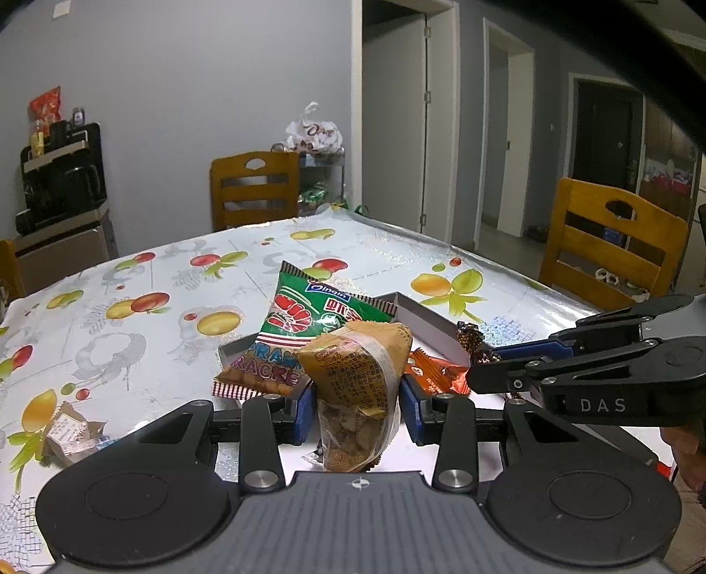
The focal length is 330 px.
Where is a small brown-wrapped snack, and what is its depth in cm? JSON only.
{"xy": [354, 365], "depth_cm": 12.9}
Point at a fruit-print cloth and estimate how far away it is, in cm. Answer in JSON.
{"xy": [123, 339], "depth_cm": 31.6}
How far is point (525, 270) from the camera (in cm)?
241.5
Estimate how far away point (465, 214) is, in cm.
253.6
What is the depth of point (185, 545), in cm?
3.7
